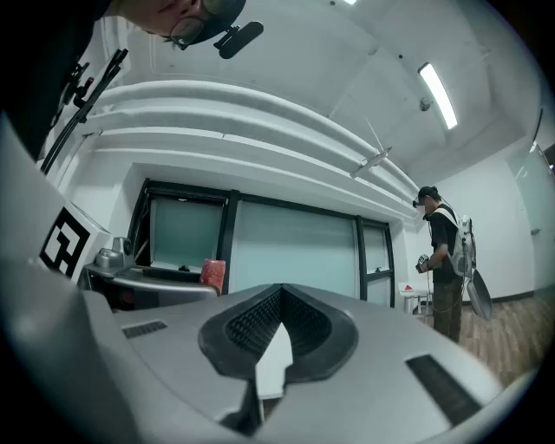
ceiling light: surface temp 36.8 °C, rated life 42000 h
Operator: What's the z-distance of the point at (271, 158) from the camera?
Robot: About 100.5 cm.
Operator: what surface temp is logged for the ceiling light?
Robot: 36.8 °C
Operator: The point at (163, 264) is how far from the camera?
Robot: Roughly 95.1 cm from the viewpoint.
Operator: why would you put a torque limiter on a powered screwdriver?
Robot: It stops driving at a set torque so you don't strip the threads or damage the screw.
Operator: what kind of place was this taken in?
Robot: indoor room, white walls and ceiling pipes
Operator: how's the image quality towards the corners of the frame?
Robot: The corners are dark from the fisheye lens vignetting, and the view is strongly distorted.
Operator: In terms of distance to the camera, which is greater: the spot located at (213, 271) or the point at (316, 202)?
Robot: It would be the point at (316, 202).
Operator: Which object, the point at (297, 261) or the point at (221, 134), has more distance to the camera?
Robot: The point at (297, 261), I'd say.
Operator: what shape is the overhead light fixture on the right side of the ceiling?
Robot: long, thin rectangle
